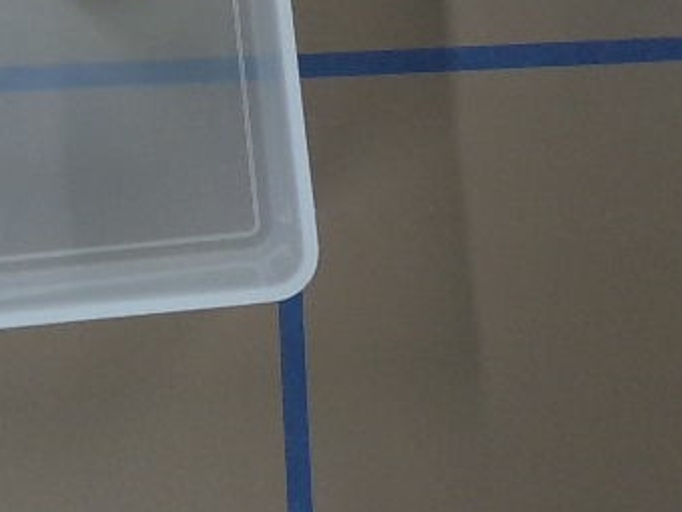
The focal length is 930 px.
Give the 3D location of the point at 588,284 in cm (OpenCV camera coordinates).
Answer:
(10.1, 1.1, 39.0)

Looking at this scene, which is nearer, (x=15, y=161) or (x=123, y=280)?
(x=123, y=280)

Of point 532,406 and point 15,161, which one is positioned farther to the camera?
point 532,406

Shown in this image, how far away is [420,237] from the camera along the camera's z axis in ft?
1.254

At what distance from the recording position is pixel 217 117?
37.1 centimetres

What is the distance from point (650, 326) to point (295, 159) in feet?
0.621

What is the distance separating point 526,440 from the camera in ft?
1.282

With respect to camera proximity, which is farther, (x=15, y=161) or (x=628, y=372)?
(x=628, y=372)

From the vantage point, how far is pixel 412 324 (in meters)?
0.384

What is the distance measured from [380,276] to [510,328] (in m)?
0.057

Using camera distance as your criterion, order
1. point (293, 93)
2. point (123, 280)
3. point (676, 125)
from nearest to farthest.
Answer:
point (293, 93) < point (123, 280) < point (676, 125)

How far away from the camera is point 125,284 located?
32.0 cm

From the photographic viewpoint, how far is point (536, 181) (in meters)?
0.385

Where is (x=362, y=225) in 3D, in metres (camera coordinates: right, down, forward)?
(0.008, -0.012, 0.380)

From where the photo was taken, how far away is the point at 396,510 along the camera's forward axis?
0.387 m

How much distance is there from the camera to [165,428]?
377 millimetres

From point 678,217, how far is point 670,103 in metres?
0.047

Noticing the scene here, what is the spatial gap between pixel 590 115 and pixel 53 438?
25.3 centimetres

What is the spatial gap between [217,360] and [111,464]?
2.32 inches

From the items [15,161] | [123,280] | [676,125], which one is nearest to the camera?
[123,280]

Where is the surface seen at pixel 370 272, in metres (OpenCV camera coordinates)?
(0.012, 0.006, 0.381)

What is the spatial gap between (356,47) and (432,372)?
13.6 centimetres

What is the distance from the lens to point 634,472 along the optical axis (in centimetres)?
39.6
